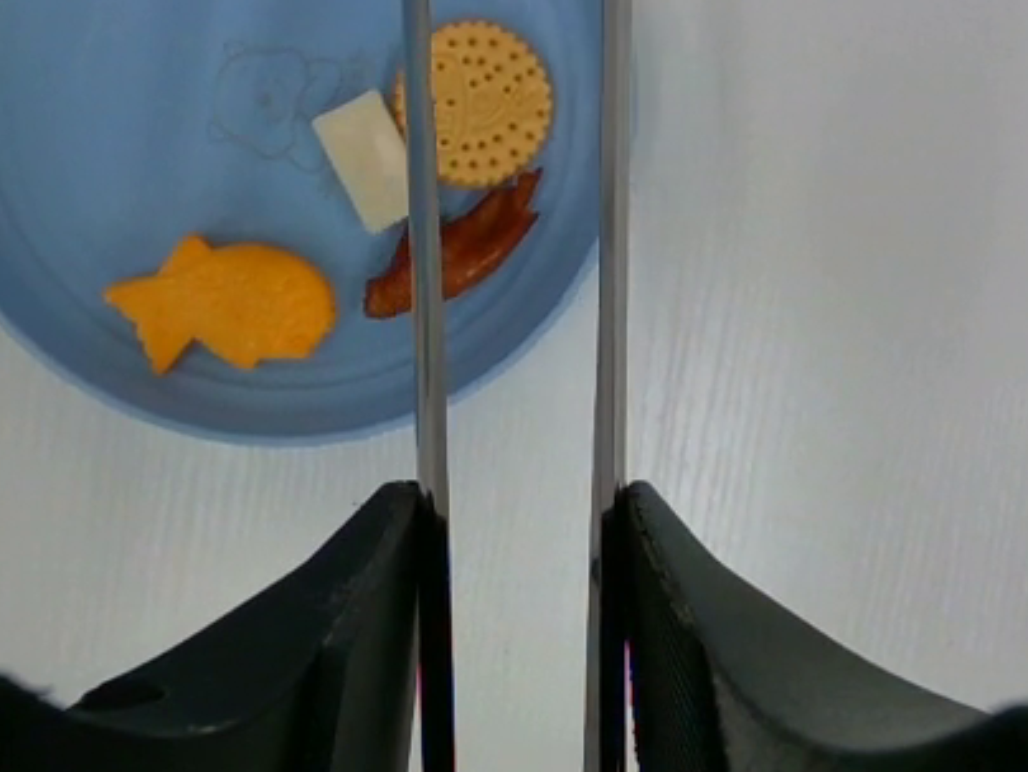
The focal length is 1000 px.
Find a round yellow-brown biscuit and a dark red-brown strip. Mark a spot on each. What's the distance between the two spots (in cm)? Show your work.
Round yellow-brown biscuit: pixel (478, 102), depth ≈ 29.1 cm
Dark red-brown strip: pixel (460, 242), depth ≈ 29.3 cm
Offset across the image ≈ 4.1 cm
Depth offset = 29.3 − 29.1 = 0.2 cm
Straight-line distance = √(offset across the image² + depth offset²) = √(4.1² + 0.2²) = 4.1 cm
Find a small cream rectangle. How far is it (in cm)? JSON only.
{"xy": [359, 156], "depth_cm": 28.3}
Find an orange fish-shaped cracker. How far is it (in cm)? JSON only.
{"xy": [224, 303], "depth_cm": 28.0}
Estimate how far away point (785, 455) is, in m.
0.334
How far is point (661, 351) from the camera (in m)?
0.323
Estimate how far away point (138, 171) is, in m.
0.286
